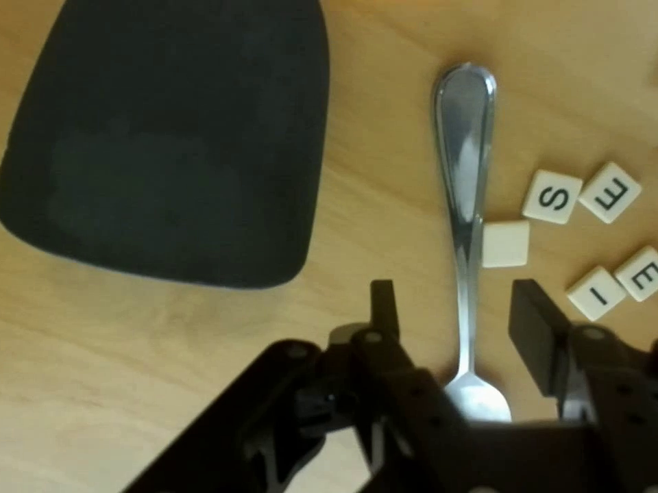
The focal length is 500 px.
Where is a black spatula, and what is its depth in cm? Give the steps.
Location: (170, 143)
Edge pixels: (17, 111), (323, 150)
Apparent size = √((323 - 17)² + (150 - 111)²) = 308 px
Physical size ≈ 9.0 cm
Distance = focal length × physical size / apparent size = 500 × 9.0 / 308 = 14.6 cm
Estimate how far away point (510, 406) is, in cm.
23.6
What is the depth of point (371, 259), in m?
0.206
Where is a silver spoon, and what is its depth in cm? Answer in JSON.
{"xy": [467, 233], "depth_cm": 20.1}
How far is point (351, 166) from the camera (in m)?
0.191
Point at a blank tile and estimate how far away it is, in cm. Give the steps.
Location: (506, 244)
Edge pixels: (482, 244), (528, 244)
Apparent size = 528 - 482 = 46 px
Physical size ≈ 1.8 cm
Distance = focal length × physical size / apparent size = 500 × 1.8 / 46 = 19.6 cm
